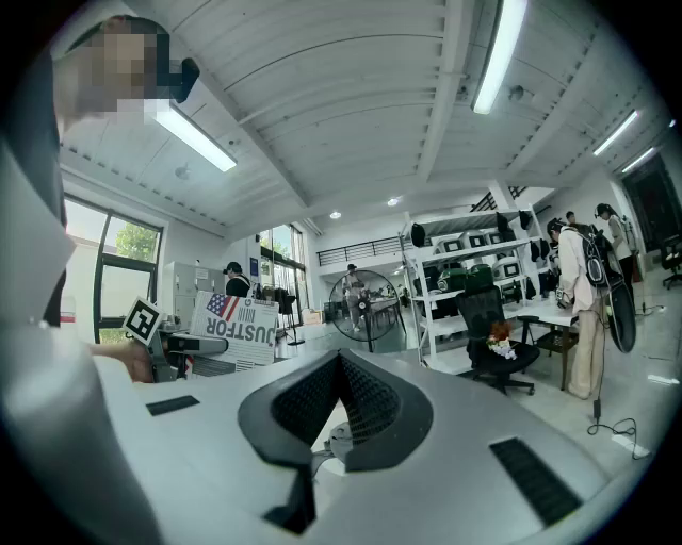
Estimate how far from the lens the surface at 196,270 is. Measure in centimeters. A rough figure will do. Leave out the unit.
194
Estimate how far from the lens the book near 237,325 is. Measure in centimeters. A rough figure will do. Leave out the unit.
27
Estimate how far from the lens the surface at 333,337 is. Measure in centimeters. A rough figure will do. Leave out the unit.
366
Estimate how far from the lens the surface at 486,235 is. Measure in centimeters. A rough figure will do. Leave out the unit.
157
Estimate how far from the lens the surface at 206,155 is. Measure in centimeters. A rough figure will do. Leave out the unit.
107
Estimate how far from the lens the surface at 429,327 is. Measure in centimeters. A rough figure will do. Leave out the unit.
149
